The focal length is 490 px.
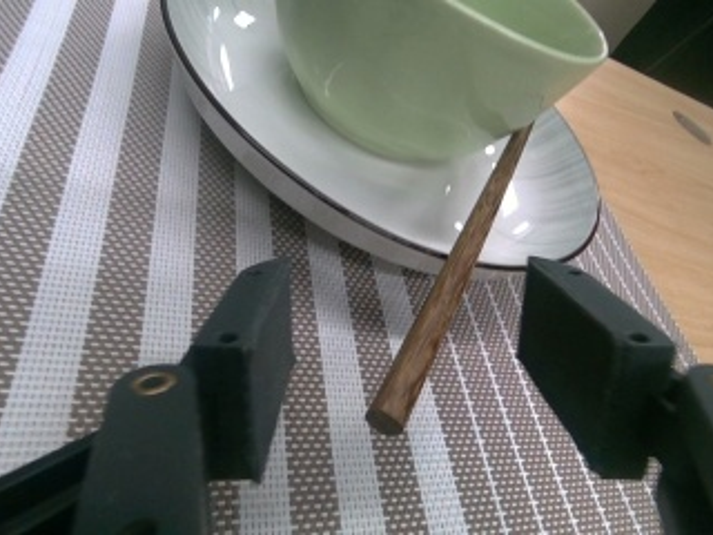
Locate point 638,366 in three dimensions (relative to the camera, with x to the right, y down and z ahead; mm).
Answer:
(40, 14, 69)

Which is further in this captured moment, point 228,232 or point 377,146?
point 377,146

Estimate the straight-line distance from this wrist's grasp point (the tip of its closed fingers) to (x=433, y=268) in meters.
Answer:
0.026

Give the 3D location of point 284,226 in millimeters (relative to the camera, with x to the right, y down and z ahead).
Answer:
(-23, -13, 154)

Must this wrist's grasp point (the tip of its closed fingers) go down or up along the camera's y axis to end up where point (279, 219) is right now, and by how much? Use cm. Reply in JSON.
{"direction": "up", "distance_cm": 2.3}

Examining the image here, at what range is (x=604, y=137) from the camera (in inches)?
13.49

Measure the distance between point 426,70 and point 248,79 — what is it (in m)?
0.073

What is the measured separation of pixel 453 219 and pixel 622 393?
122 mm

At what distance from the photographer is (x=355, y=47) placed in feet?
0.453

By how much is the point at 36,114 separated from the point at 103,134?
0.058ft

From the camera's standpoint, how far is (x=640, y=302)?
0.226 m

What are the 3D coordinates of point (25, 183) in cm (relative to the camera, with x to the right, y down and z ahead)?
(-8.5, -2.1, 12.3)

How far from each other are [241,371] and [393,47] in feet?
0.336

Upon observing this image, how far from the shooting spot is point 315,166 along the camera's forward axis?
0.166 m

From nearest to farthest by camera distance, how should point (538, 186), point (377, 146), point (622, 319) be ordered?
1. point (622, 319)
2. point (377, 146)
3. point (538, 186)

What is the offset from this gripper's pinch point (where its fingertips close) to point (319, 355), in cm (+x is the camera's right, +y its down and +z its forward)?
(-2.0, 1.6, 1.8)

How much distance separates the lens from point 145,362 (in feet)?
0.360

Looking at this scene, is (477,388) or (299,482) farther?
(477,388)

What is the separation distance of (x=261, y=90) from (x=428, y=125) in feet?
0.209

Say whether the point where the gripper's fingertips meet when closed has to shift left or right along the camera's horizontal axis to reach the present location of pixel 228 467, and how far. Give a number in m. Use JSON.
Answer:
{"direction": "left", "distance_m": 0.029}

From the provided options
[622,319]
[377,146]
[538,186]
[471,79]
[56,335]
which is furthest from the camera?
[538,186]

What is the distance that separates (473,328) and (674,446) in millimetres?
100

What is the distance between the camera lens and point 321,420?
4.75 inches

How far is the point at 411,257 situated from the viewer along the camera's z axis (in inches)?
5.22

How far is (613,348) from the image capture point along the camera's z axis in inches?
2.75

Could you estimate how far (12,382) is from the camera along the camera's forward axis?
9.6cm

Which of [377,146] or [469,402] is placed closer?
[469,402]
